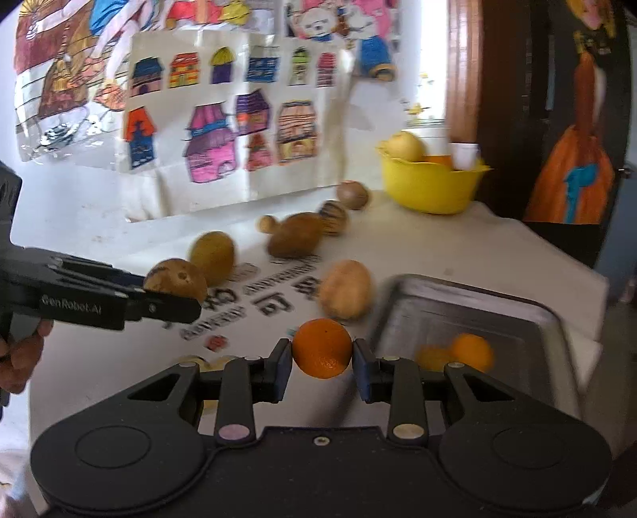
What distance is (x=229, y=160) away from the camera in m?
0.39

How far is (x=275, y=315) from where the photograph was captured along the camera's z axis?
27.8 cm

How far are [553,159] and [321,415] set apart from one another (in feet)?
3.07

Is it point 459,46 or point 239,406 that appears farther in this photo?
point 459,46

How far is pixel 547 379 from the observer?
0.633 ft

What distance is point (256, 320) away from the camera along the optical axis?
27.1 cm

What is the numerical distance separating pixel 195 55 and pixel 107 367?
372 millimetres

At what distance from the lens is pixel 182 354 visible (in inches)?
9.03

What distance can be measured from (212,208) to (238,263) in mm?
118

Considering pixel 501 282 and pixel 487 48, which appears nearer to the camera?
pixel 501 282

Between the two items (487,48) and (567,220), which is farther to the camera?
(567,220)

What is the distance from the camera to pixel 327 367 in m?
0.14

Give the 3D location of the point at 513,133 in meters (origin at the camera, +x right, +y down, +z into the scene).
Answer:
(0.490, -0.359, 0.580)

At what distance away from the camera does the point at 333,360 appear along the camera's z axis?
13.9 centimetres

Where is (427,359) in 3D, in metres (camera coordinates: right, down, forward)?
(0.080, 0.064, 0.208)

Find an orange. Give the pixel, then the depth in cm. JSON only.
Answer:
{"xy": [323, 347], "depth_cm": 14.1}

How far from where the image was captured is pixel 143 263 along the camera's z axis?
0.34 metres

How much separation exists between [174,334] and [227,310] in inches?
2.29
